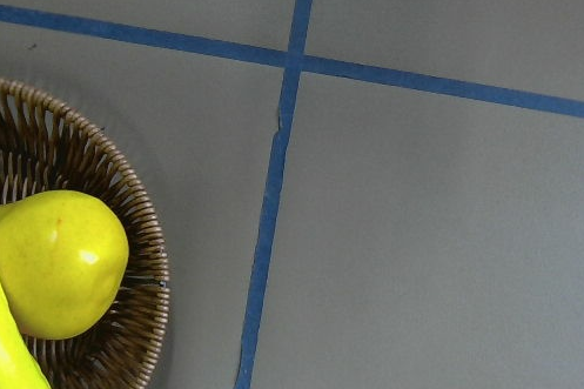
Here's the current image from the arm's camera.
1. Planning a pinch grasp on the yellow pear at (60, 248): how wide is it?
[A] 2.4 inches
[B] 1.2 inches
A
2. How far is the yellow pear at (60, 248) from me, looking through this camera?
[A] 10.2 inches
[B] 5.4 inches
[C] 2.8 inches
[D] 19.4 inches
A
